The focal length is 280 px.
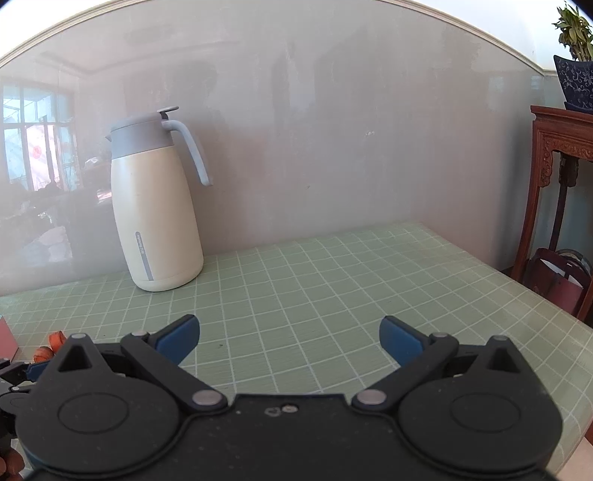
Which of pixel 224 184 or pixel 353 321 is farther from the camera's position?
pixel 224 184

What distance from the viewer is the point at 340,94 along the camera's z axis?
0.49 metres

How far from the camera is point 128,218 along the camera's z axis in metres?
0.35

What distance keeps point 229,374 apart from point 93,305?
287 millimetres

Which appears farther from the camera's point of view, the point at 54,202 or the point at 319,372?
the point at 54,202

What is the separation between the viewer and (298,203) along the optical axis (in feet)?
1.77

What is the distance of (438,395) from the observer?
5.2 cm

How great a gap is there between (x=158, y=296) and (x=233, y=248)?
0.616 ft

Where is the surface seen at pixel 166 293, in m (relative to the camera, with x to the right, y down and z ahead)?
(-0.196, 0.079, 0.385)

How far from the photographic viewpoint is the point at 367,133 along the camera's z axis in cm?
53.0

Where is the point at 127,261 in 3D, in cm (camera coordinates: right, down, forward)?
(-26.5, 3.1, 38.1)

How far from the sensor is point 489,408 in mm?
43

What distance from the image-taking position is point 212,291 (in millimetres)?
384

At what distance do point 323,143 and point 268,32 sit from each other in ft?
0.81

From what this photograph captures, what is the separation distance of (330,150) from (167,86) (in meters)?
0.33

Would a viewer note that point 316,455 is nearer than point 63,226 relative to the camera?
Yes

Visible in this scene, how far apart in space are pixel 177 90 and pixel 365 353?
19.50 inches

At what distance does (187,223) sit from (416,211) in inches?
19.87

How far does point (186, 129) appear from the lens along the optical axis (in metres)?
0.34

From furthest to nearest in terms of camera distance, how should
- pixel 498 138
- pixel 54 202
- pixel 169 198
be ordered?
1. pixel 498 138
2. pixel 54 202
3. pixel 169 198

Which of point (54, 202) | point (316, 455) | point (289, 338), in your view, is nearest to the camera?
point (316, 455)

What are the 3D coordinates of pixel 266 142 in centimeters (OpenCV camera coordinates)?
(-5.4, -17.9, 48.6)

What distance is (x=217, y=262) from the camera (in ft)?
1.54
